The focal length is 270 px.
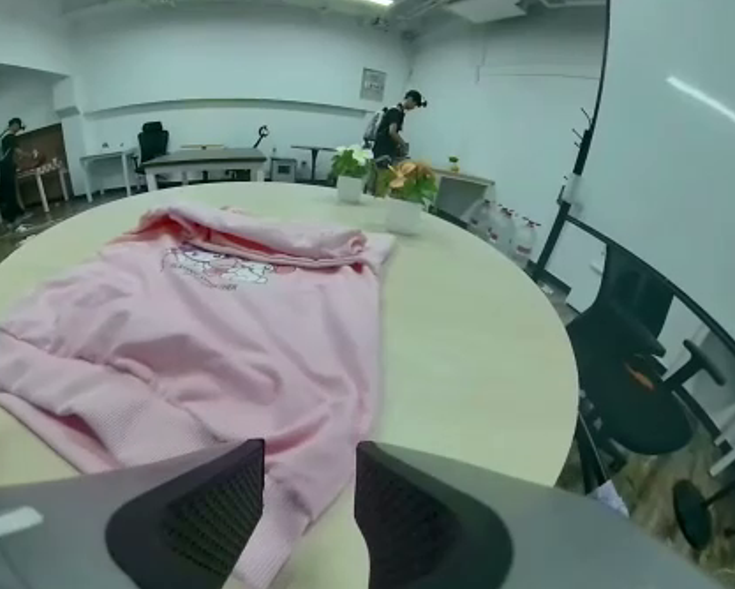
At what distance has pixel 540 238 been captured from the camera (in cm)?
271.2

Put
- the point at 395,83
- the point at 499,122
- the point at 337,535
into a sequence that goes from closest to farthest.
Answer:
the point at 337,535 → the point at 499,122 → the point at 395,83

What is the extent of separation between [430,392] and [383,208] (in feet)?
1.921

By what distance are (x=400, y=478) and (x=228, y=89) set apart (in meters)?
5.084

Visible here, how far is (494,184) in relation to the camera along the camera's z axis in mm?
3210

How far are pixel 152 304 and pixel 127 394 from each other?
0.295ft

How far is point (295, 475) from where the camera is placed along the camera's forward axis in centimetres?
11.1

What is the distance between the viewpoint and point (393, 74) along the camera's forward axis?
419.7cm

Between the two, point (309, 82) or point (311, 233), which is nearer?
point (311, 233)

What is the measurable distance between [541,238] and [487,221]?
697 mm

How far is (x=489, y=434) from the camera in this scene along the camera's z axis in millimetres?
185

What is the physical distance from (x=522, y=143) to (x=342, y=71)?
3.136 meters

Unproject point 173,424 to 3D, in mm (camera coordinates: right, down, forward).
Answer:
(-108, 74, 116)

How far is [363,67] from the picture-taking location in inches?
154.94

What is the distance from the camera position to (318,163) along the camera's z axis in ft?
15.111

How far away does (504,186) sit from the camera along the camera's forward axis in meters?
3.074

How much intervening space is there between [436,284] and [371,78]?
5.307 metres

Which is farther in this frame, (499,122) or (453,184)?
(453,184)

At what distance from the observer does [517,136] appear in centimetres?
280.0

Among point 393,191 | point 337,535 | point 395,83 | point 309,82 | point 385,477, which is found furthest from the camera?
point 395,83

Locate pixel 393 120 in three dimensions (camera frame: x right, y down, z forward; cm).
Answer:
(39.4, -216.5, 309.3)

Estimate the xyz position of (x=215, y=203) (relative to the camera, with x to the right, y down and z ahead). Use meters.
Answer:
(-0.348, -0.222, 0.549)

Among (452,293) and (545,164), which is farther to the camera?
(545,164)
